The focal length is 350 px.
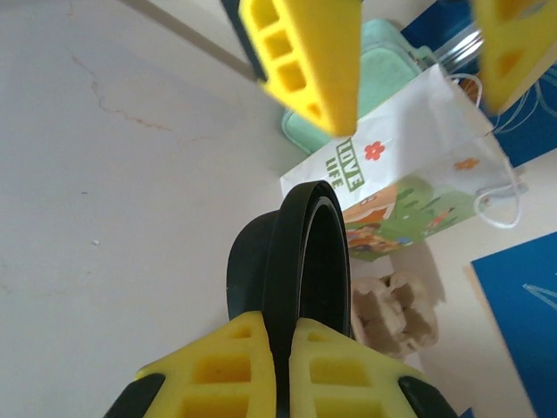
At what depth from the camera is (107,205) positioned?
1.082ft

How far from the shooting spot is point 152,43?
1.586ft

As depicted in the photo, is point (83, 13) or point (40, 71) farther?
point (83, 13)

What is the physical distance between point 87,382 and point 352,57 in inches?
11.02

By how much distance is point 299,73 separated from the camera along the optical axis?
12.4 centimetres

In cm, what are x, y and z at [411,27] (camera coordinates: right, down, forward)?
(24.9, -33.9, 65.1)

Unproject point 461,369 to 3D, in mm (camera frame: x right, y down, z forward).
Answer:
(305, 266, 578)

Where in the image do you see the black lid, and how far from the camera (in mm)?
(301,255), 97 mm

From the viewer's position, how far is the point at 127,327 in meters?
0.293

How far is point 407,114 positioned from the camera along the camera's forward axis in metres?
0.406

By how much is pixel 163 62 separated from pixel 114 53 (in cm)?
7.1

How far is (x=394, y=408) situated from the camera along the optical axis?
55 millimetres

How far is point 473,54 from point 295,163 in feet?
1.393

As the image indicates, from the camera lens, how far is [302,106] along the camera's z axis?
0.127 m

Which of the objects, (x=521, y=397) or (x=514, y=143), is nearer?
(x=521, y=397)

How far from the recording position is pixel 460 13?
638mm

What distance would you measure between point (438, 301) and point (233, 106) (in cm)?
49.5

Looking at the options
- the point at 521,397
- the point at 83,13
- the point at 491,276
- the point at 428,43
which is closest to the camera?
the point at 83,13
